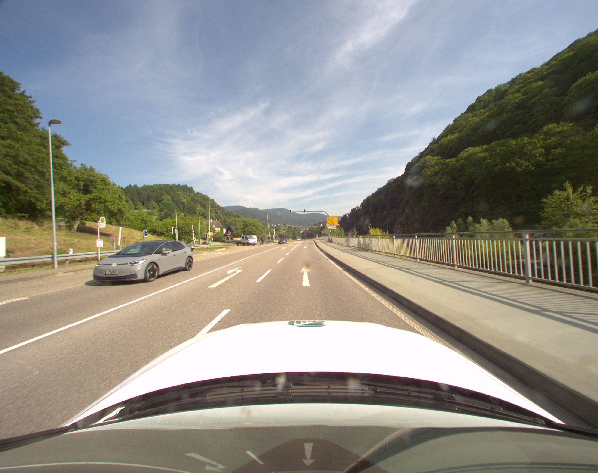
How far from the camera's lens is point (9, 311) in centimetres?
525

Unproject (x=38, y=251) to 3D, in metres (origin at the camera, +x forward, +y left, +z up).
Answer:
(19.86, 22.56, -1.28)

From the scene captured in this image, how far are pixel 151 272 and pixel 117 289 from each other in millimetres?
1434

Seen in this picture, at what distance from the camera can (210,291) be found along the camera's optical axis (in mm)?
6628

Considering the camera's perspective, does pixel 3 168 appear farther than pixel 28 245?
Yes

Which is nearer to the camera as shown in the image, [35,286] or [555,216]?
[35,286]

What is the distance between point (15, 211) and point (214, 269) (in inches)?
1279

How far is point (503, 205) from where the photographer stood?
72.9m

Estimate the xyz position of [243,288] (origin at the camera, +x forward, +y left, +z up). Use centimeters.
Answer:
(696, 171, -158)

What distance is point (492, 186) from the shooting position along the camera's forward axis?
74183 mm

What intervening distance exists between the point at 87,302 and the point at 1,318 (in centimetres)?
131

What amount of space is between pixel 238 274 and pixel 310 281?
3526 millimetres

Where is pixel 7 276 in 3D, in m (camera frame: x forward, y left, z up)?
(10.38, 13.17, -1.77)

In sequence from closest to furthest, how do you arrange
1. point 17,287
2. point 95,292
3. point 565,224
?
point 95,292 → point 17,287 → point 565,224

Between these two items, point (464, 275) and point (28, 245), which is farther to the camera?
point (28, 245)

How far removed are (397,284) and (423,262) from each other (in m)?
4.45

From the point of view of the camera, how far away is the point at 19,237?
20008 mm

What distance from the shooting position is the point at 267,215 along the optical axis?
217 ft

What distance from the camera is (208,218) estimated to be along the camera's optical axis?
49.0 meters

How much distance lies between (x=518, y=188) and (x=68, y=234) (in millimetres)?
106570

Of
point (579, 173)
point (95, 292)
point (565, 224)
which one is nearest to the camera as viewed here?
point (95, 292)

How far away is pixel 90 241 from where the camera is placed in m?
25.7

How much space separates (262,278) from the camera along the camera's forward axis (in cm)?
854
